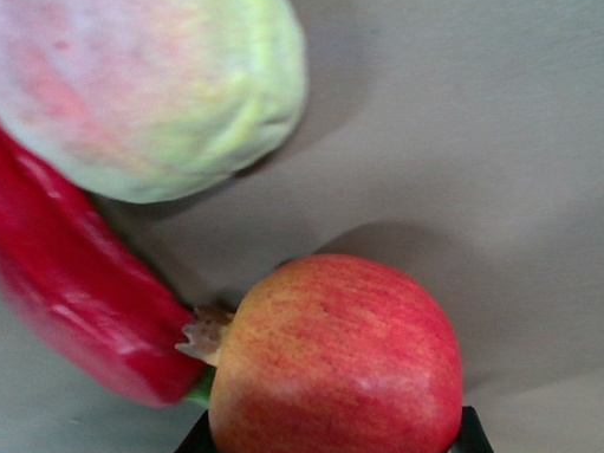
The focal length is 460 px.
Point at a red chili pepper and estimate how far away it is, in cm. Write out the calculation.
Pixel: (73, 290)
Edges: (19, 315), (112, 232)
Size in pixels = √((112 − 19)² + (315 − 232)²) = 125 px
Physical size ≈ 4.1 cm
Distance from the camera = focal length × physical size / size in pixels = 460 × 4.1 / 125 = 15.1 cm
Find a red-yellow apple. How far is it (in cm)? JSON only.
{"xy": [339, 379], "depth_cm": 11.0}
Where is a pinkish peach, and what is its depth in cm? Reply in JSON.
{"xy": [144, 77], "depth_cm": 9.6}
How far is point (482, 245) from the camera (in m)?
0.162
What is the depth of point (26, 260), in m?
0.144
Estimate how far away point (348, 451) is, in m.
0.110
